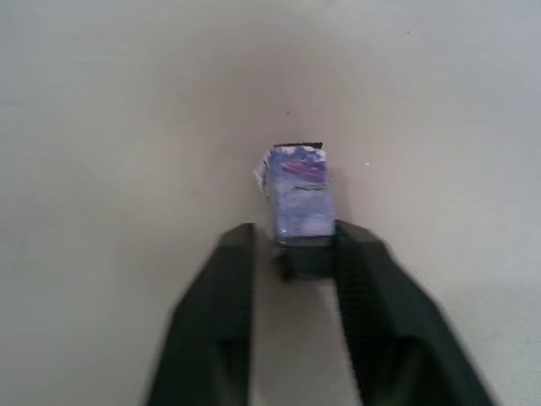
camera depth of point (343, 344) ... 8.5 centimeters.
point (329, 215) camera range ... 9.0 centimeters.
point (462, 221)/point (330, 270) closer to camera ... Point (330, 270).
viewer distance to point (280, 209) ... 9.0 centimeters.
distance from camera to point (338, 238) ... 8.7 centimeters.
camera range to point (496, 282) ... 10.1 centimeters.
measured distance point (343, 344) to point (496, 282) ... 5.5 centimeters.
